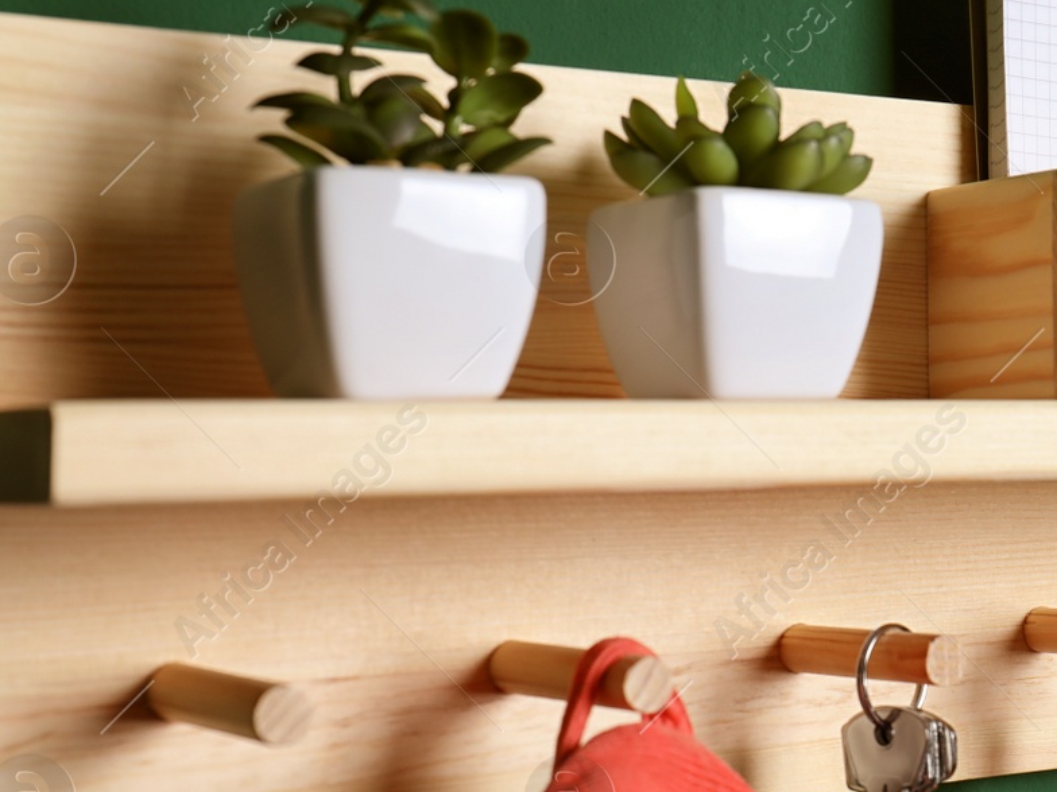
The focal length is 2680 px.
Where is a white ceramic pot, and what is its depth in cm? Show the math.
Position in the image: (390, 279)
Edge pixels: (242, 282), (538, 278)
Size in pixels = sqrt((538 - 242)^2 + (282 - 278)^2) = 296 px
True size ≈ 5.5 cm
Distance from the camera = focal length * true size / size in pixels = 2680 * 5.5 / 296 = 49.8 cm
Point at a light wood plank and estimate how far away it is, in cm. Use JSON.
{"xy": [775, 439], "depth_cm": 50.7}
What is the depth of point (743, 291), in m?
0.521
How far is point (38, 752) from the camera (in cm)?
52.1
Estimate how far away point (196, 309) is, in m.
0.534
